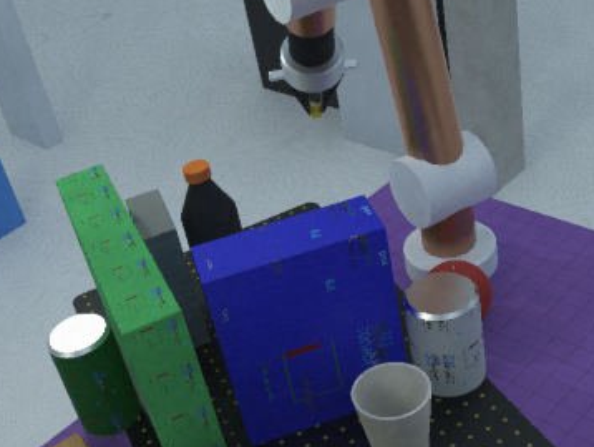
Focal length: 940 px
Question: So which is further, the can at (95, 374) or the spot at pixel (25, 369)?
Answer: the spot at pixel (25, 369)

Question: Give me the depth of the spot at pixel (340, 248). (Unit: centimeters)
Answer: 84.5cm

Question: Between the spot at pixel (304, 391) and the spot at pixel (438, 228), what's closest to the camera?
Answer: the spot at pixel (304, 391)

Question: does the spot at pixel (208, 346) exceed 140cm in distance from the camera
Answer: no

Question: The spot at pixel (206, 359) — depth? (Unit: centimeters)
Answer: 106.5cm

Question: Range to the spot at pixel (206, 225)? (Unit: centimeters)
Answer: 103.8cm

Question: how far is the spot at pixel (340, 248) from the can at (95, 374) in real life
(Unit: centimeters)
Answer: 29.2cm

